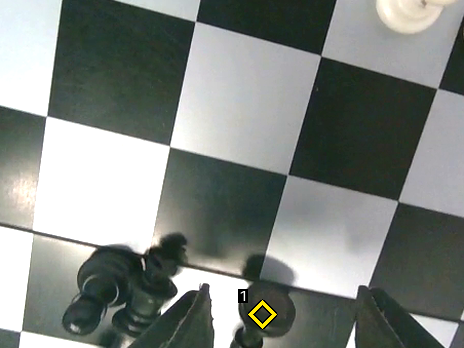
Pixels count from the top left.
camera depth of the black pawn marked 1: 4 inches
